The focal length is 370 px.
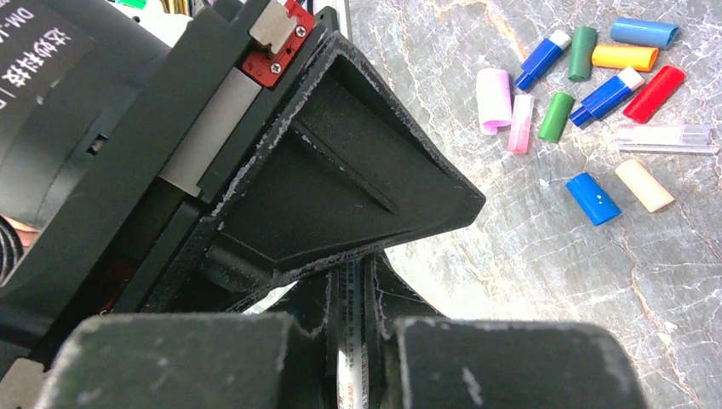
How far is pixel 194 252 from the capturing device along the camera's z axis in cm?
8.2

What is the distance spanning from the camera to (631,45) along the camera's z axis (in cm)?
21.9

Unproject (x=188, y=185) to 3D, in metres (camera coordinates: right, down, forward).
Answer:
(-0.037, -0.004, 0.079)

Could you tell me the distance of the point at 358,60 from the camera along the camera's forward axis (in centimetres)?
8.8

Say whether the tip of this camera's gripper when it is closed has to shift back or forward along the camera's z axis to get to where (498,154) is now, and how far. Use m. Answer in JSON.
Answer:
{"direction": "forward", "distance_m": 0.124}

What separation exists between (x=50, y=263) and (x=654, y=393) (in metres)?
0.279

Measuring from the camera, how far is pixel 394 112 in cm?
10.0

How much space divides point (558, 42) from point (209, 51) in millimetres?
241

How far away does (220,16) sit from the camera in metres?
0.071

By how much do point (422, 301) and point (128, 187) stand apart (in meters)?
0.066

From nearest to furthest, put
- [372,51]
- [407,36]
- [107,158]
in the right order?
[107,158] → [407,36] → [372,51]

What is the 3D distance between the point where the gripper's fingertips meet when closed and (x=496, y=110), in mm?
168

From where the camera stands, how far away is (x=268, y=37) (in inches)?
2.94

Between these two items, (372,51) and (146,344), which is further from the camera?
(372,51)

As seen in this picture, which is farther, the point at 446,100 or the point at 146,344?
the point at 446,100

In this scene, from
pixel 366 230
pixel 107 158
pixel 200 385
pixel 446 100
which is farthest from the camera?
pixel 446 100

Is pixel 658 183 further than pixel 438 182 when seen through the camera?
Yes

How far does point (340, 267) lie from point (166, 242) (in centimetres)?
5.0

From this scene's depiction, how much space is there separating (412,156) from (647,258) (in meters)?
0.183

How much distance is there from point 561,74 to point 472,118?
6.7cm

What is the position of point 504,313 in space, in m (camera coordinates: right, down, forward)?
(0.106, 0.079, 0.267)

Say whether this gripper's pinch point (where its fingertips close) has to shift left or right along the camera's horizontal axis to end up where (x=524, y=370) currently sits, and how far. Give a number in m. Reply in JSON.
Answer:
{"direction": "right", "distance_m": 0.016}

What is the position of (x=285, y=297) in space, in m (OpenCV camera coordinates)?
(-0.018, 0.022, 0.089)

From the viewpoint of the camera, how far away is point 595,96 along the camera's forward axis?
22.0 centimetres

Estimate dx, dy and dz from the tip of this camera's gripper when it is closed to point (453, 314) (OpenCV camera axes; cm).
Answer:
(7.7, 7.1, 14.5)

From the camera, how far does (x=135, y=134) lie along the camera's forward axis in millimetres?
68

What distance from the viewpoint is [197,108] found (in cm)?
7.2
